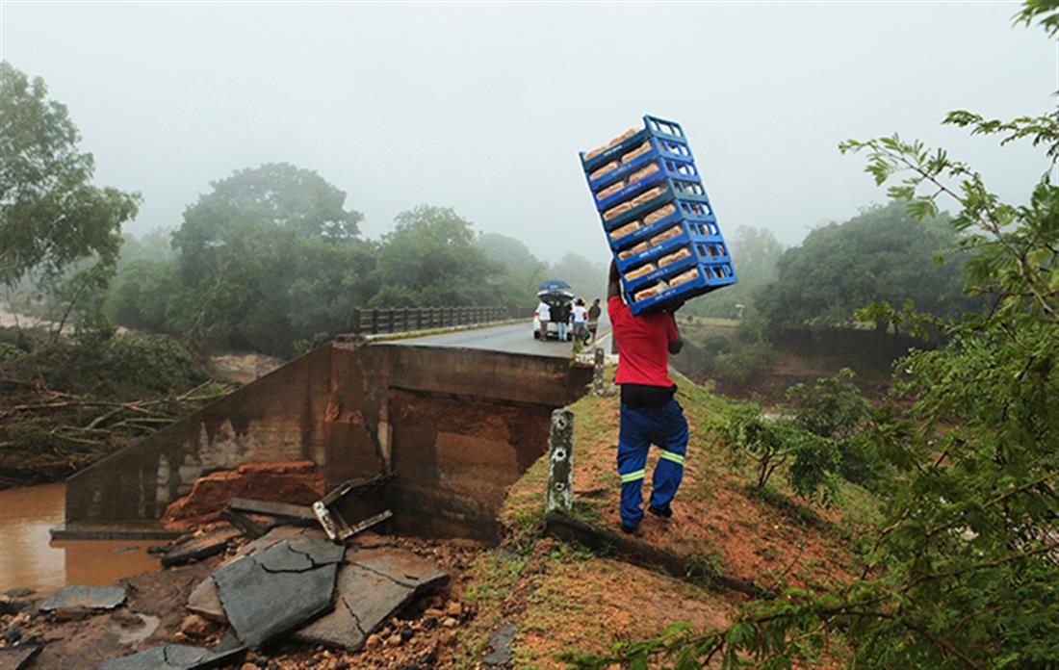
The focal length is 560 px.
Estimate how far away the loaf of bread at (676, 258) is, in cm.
379.7
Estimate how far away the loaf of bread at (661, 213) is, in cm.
381.6
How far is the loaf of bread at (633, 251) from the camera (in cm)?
393.9
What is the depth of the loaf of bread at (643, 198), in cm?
386.1
